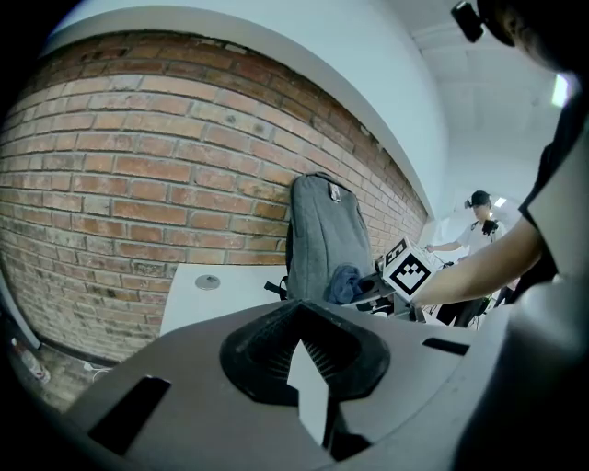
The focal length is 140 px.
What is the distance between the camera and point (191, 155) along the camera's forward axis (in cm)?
28.2

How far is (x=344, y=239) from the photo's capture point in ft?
1.12

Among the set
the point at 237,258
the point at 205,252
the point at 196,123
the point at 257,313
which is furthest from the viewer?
the point at 237,258

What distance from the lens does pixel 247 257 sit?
45.5 centimetres

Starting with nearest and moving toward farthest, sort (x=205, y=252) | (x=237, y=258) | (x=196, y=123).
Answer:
(x=196, y=123), (x=205, y=252), (x=237, y=258)

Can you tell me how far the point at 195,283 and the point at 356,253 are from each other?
0.42m

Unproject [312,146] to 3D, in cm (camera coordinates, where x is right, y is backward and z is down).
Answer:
(5.5, -44.4, -31.0)

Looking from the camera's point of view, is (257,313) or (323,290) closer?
(257,313)

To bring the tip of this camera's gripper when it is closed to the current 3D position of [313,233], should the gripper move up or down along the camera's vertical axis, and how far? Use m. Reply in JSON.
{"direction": "up", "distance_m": 0.054}

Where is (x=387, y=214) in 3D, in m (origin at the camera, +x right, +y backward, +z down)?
(0.645, -0.876, -0.133)

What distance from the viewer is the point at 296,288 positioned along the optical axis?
0.30m

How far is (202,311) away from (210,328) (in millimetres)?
257

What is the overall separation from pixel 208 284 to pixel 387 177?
103.0 cm

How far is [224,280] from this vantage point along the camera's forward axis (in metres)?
0.35

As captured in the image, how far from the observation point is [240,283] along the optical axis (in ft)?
1.19

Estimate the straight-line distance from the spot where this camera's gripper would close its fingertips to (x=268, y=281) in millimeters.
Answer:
309

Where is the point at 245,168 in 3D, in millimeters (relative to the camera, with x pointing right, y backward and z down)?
(-149, -366, -187)

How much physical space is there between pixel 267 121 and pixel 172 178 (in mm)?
311

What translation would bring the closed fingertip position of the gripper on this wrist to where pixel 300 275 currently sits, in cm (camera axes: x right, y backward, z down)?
(0.0, -18.3, 3.8)

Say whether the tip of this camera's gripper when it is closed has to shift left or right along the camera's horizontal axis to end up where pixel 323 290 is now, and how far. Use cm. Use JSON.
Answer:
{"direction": "right", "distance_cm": 4.8}

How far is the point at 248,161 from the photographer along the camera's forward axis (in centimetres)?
36.2

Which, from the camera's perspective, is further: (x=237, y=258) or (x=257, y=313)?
(x=237, y=258)

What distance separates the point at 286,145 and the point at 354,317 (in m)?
0.47

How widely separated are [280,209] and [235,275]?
258 mm

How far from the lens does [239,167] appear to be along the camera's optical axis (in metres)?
0.36

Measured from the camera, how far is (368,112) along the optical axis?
0.38m

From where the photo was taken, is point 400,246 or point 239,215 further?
point 239,215
